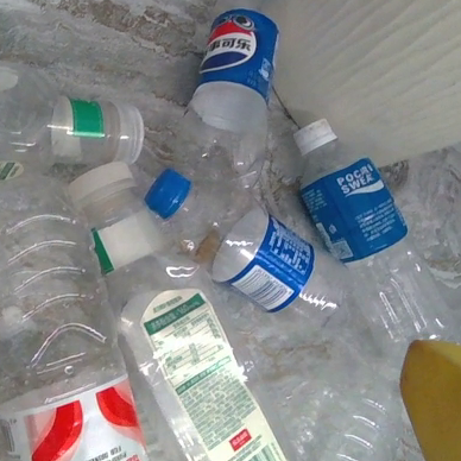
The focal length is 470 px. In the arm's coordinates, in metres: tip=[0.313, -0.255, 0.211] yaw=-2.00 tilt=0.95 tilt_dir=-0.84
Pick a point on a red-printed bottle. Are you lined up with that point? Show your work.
Red-printed bottle: pixel (67, 414)
Spot straight below the gripper: (15, 379)
Error right in the picture ≈ 0.022 m
Error up in the picture ≈ -0.014 m
Picture right, in the arm's axes = (cos(yaw), sin(yaw)) = (cos(-2.00), sin(-2.00)) = (-0.416, -0.909)
Picture up, in the arm's axes = (-sin(yaw), cos(yaw)) = (0.909, -0.416)
Move = error right · picture right + error up · picture up = 0.022 · (-0.416, -0.909) + (-0.014) · (0.909, -0.416) = (-0.022, -0.014) m
New position = tip + move = (0.313, -0.255) + (-0.022, -0.014) = (0.291, -0.269) m
Distance to move = √((-0.022)² + (-0.014)²) = 0.026 m
Lined up (within 0.02 m)? 0.026 ≥ 0.02, so no
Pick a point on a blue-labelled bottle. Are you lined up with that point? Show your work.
Blue-labelled bottle: pixel (349, 202)
Spot straight below the gripper: (15, 379)
Error right in the picture ≈ 0.234 m
Error up in the picture ≈ 0.129 m
Picture right, in the arm's axes = (cos(yaw), sin(yaw)) = (cos(-2.00), sin(-2.00)) = (-0.416, -0.909)
Picture up, in the arm's axes = (-sin(yaw), cos(yaw)) = (0.909, -0.416)
Move = error right · picture right + error up · picture up = 0.234 · (-0.416, -0.909) + 0.129 · (0.909, -0.416) = (0.020, -0.266) m
New position = tip + move = (0.313, -0.255) + (0.020, -0.266) = (0.333, -0.521) m
Distance to move = √(0.020² + (-0.266)²) = 0.267 m
Lined up (within 0.02 m)? 0.267 ≥ 0.02, so no
